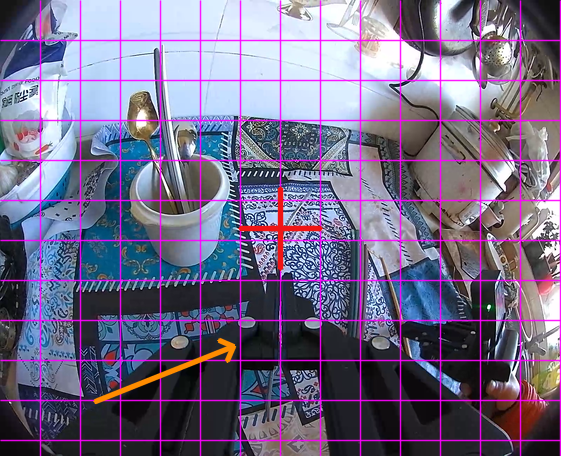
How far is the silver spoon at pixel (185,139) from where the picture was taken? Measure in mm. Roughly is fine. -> 193 mm
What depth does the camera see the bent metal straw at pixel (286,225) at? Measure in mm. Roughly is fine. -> 303 mm
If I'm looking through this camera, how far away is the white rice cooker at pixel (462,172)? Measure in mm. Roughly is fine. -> 343 mm
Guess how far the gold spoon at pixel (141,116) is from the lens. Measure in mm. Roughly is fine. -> 146 mm
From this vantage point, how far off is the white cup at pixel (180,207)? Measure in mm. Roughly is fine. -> 202 mm
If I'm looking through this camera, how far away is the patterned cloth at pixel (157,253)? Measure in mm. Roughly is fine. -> 210 mm
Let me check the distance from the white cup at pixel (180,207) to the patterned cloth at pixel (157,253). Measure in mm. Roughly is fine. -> 60 mm
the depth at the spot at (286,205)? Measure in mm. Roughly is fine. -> 324 mm
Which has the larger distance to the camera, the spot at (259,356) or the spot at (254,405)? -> the spot at (254,405)
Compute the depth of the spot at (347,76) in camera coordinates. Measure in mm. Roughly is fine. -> 310 mm
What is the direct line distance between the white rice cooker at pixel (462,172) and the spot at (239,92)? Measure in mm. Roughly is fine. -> 485 mm
